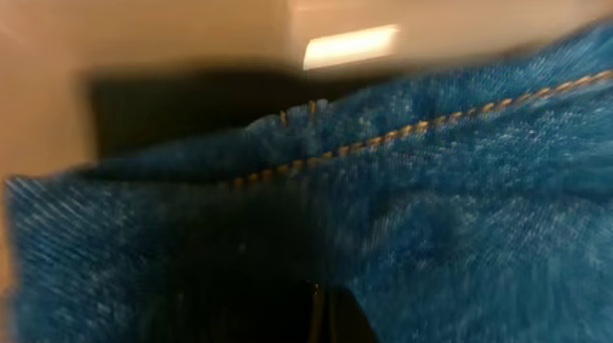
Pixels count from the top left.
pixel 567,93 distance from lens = 218 mm
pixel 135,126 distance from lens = 212 mm
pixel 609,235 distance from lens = 212 mm
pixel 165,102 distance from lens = 213 mm
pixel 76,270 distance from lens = 204 mm
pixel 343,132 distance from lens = 208 mm
